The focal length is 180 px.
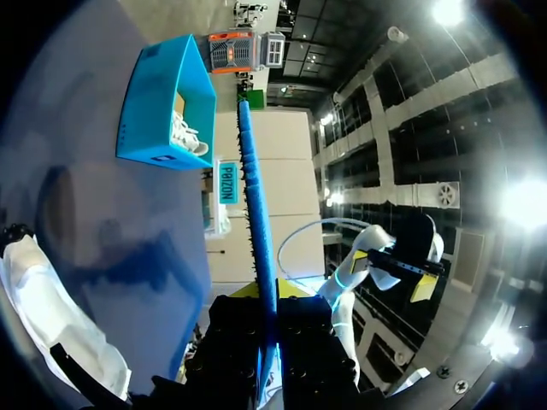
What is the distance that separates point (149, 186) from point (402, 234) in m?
0.580

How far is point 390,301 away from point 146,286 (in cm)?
612.1

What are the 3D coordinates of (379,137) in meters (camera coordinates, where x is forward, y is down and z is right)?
(4.623, -2.238, 3.352)

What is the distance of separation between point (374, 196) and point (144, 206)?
5995 mm

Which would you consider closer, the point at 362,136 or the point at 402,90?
the point at 402,90

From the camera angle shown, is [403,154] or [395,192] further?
[395,192]

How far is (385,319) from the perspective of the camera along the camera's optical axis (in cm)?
407.9

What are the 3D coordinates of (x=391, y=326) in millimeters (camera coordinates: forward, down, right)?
(3704, 3567, 3642)

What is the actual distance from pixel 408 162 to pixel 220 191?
15.933ft

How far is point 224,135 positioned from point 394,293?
593.2cm

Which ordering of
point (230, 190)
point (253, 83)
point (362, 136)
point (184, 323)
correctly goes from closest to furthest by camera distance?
point (184, 323) → point (230, 190) → point (362, 136) → point (253, 83)

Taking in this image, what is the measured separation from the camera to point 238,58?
208.6 centimetres

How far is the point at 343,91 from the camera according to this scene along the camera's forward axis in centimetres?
584.8

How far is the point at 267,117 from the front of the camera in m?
2.418

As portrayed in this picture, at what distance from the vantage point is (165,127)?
261 millimetres

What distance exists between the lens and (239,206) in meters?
2.188

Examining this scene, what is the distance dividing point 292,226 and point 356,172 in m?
4.905

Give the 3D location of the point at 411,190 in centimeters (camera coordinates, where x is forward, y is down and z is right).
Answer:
(378.9, -49.8, 375.8)

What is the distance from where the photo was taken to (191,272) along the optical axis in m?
0.692

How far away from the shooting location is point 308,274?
2188 mm

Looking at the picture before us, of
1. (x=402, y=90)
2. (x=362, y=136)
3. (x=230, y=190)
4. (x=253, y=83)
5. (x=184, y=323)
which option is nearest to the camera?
(x=184, y=323)

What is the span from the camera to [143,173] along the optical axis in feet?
1.224
